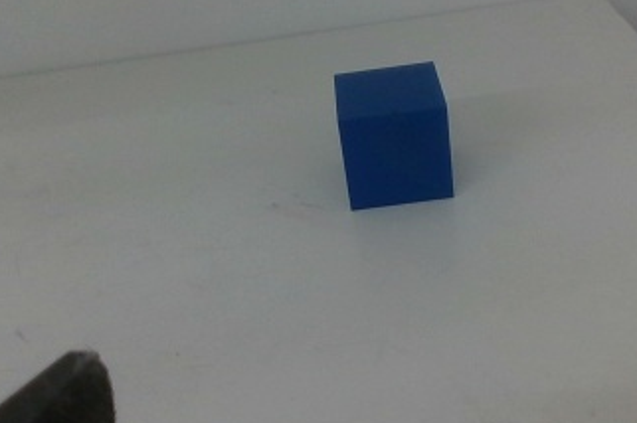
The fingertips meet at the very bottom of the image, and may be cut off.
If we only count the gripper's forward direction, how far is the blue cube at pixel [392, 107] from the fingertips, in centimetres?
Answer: Roughly 30 cm
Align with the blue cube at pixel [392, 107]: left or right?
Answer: Right
